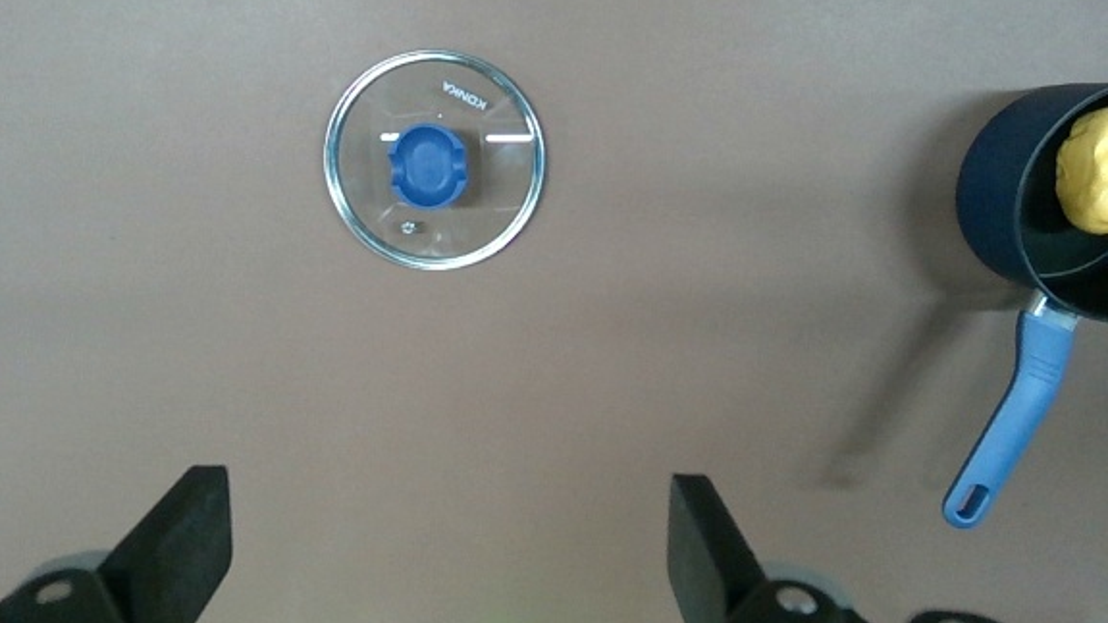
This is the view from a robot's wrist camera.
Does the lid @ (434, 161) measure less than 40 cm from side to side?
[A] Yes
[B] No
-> A
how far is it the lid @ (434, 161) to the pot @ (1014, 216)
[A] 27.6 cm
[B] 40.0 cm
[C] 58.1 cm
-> B
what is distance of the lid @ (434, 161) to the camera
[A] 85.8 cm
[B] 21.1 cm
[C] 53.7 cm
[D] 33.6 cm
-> C
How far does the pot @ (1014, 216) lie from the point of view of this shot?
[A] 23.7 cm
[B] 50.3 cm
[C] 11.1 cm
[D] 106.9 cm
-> B
